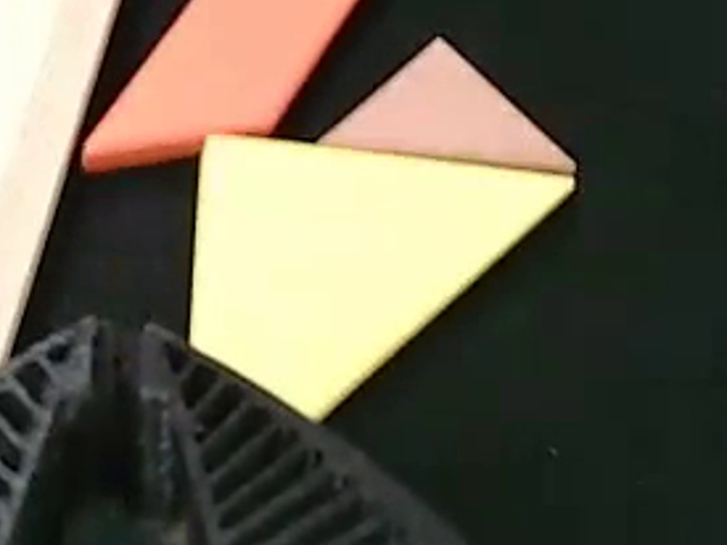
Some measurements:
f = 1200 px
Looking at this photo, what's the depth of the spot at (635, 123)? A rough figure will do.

235 millimeters

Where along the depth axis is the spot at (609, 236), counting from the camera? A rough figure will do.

226 millimeters

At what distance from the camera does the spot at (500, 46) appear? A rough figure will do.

234 millimeters

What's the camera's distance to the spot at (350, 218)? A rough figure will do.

215 millimeters

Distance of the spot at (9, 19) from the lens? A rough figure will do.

211 millimeters

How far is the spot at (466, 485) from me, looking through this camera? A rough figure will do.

207 millimeters

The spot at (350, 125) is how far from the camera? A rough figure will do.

220 millimeters

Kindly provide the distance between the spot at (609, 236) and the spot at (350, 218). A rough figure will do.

47 millimeters

